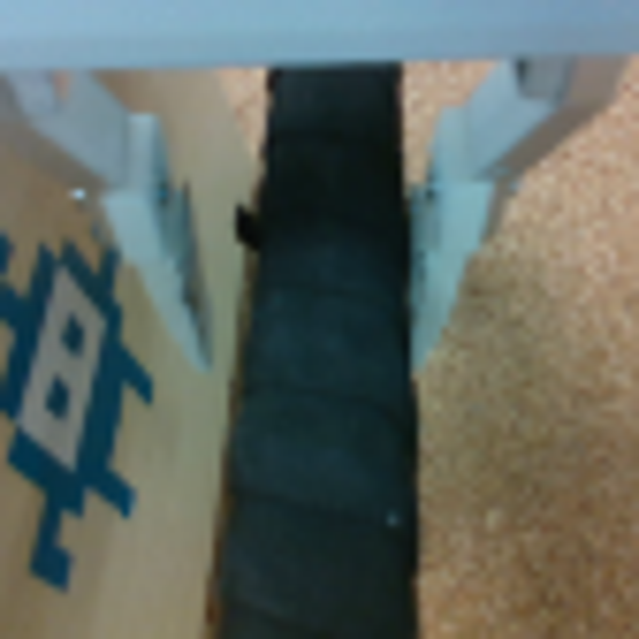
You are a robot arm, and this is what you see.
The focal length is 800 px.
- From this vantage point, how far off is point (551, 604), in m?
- Roughly 0.246 meters from the viewpoint.
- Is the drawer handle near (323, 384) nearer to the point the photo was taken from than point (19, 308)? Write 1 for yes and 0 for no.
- 1
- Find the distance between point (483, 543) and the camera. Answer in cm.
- Roughly 26.0 centimeters from the viewpoint.
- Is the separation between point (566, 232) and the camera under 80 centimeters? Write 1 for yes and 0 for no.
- 1
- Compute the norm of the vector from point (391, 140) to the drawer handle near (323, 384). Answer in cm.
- Around 5.7 centimeters.
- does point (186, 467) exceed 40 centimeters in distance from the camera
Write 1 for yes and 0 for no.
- 0
